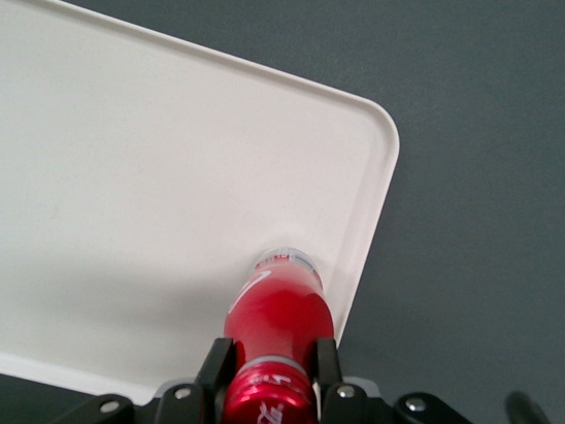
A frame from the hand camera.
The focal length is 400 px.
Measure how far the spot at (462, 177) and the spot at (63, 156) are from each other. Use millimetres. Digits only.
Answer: 296
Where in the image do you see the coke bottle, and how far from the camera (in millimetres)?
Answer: (272, 326), 149mm
